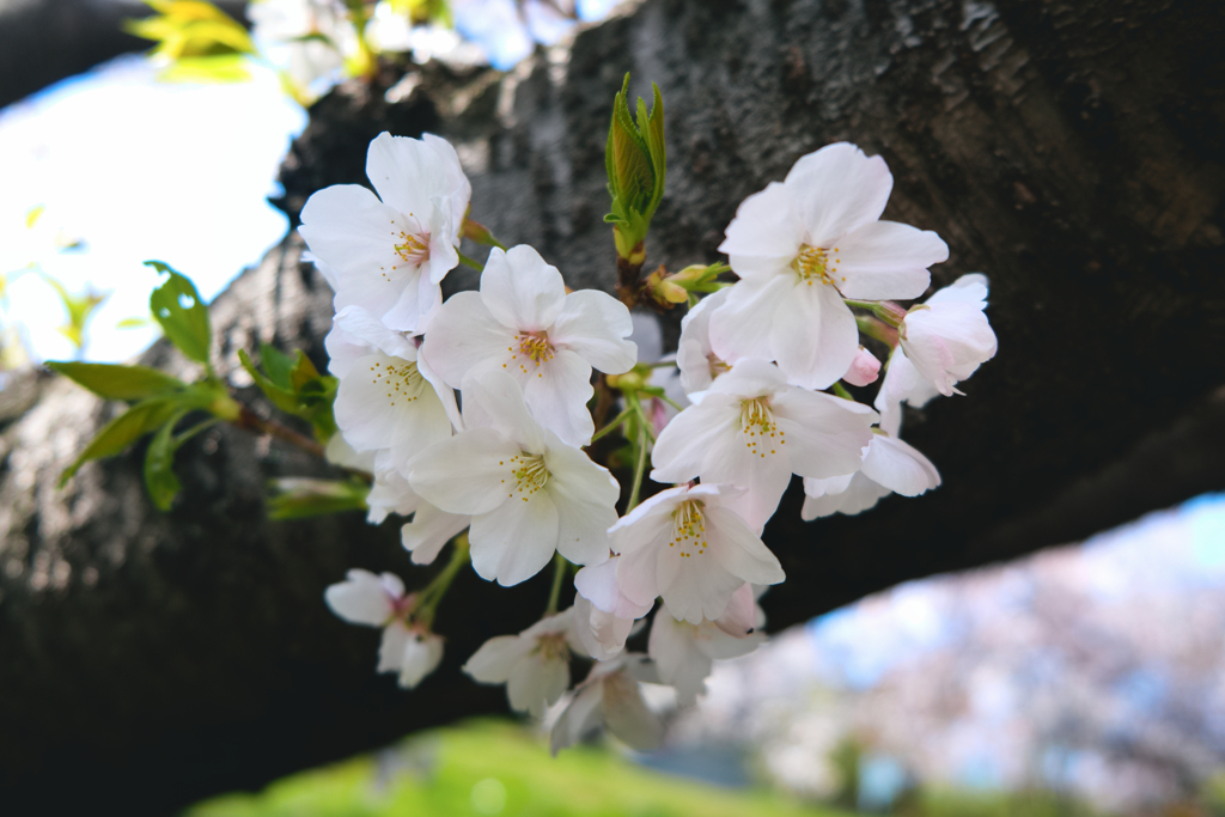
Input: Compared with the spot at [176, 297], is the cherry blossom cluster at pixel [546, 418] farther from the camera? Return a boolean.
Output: False
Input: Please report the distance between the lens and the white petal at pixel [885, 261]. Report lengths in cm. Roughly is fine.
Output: Approx. 12 cm.
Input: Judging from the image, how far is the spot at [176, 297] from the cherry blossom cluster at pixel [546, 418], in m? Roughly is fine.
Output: Approx. 0.09 m.
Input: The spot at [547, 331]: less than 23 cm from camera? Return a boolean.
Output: True
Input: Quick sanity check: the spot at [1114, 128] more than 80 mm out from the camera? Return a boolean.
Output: True
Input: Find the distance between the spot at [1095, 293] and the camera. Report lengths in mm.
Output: Approx. 168 mm.
